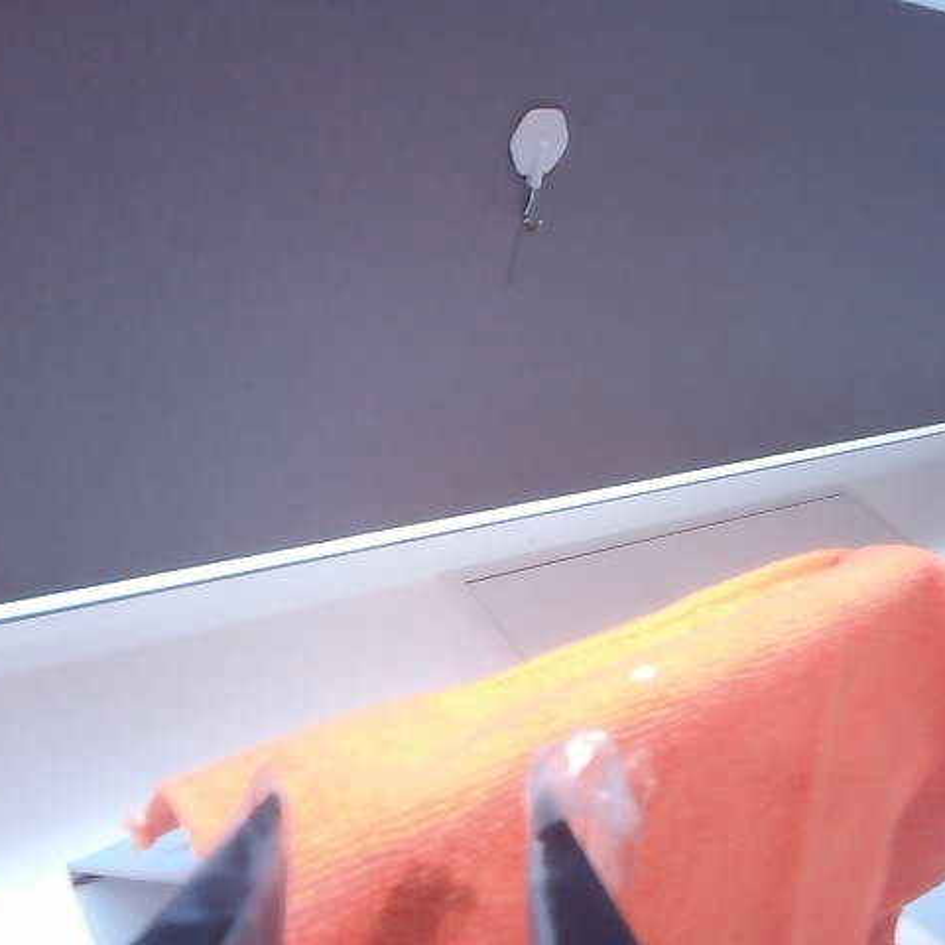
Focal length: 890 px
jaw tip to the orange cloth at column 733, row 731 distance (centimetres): 12.5
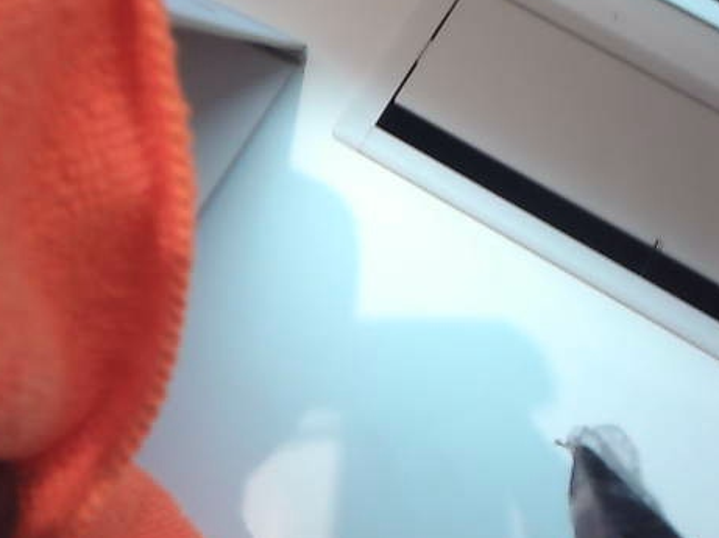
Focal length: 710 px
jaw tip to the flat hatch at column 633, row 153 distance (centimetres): 24.7
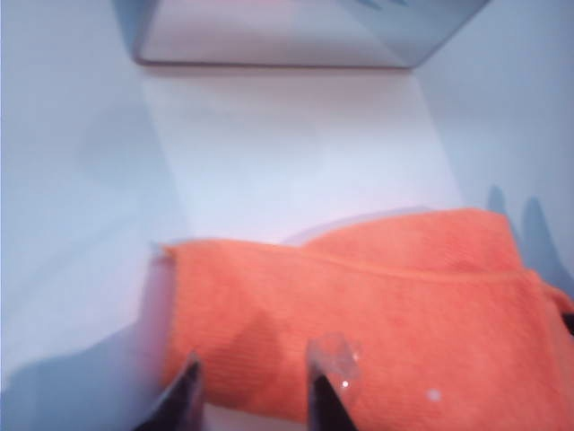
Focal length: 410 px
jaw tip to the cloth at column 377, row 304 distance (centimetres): 7.9
